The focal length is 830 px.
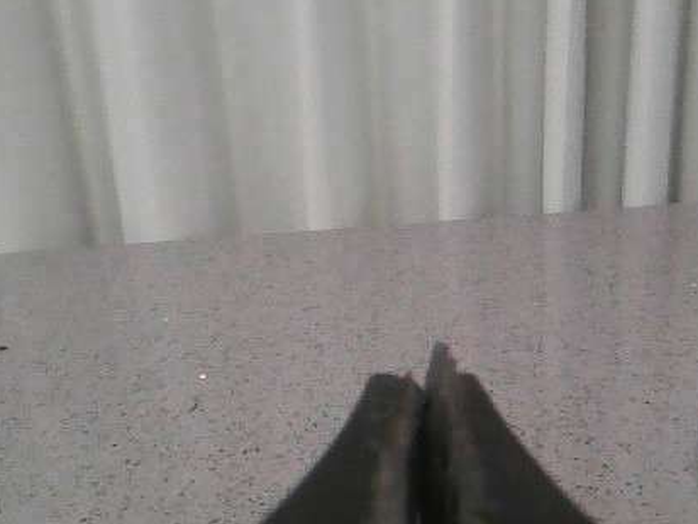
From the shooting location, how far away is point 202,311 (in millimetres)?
671

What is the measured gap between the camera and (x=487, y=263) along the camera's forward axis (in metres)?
0.716

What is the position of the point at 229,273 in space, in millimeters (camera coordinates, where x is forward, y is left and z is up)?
(740, 104, -10)

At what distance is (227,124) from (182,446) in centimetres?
40.0

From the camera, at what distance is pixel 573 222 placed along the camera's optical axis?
0.794 m

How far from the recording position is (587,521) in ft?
0.258

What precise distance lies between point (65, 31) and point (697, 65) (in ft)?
1.989

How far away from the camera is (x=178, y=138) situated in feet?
2.630

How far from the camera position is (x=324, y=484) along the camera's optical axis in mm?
87

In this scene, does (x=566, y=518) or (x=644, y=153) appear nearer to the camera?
(x=566, y=518)

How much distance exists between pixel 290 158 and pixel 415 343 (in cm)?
29.5

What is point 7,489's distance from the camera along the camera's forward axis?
474 millimetres

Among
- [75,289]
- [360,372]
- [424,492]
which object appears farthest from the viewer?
[75,289]

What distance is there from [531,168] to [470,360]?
1.081ft

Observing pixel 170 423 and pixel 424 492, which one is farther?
pixel 170 423

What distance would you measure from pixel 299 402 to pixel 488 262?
26.0 centimetres

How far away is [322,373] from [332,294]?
0.423 feet

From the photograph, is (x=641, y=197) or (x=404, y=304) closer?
(x=404, y=304)

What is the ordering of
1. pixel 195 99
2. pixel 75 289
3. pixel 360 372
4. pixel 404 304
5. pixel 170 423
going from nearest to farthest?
pixel 170 423 → pixel 360 372 → pixel 404 304 → pixel 75 289 → pixel 195 99

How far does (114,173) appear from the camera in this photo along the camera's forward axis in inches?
32.03

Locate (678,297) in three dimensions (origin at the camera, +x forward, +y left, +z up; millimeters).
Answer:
(623, -254, -28)

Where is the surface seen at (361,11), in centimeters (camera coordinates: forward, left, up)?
(77.6, -1.2, 23.5)

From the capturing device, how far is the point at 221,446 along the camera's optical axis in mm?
491
